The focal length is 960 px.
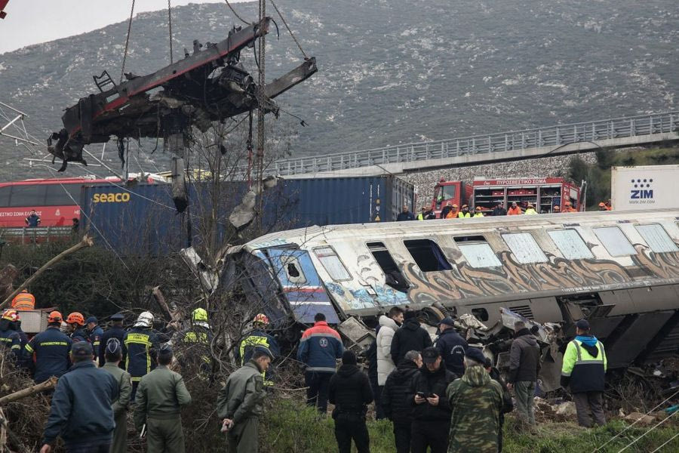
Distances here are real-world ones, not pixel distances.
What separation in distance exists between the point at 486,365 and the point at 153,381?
3763 mm

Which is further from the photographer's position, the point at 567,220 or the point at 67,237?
the point at 67,237

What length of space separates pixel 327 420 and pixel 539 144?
48.5m

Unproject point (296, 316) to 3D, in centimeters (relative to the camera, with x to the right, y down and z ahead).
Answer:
(-75, 157, 1672)

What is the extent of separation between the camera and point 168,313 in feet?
57.6

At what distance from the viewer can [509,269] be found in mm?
19609

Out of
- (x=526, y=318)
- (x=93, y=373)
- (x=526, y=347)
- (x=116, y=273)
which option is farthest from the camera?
(x=116, y=273)

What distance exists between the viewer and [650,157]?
56.6 m

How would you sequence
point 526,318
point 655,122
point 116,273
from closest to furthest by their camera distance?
point 526,318 → point 116,273 → point 655,122

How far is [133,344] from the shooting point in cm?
1309

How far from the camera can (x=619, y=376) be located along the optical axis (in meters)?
19.7

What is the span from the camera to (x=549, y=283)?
19547 millimetres

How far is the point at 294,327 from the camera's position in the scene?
17.0m

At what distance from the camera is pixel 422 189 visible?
189 ft

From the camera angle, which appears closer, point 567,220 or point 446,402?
point 446,402

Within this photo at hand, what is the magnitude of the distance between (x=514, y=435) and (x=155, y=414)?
17.5 feet

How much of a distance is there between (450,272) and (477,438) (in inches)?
370

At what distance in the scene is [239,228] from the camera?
1909 cm

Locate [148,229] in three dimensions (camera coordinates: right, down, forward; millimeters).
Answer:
(-5909, 105, 29750)

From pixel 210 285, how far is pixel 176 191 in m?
6.96

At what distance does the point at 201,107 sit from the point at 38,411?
12655 mm

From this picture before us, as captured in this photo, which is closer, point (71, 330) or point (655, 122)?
point (71, 330)

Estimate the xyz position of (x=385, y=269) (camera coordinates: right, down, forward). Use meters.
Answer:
(0.89, 0.83, 18.86)
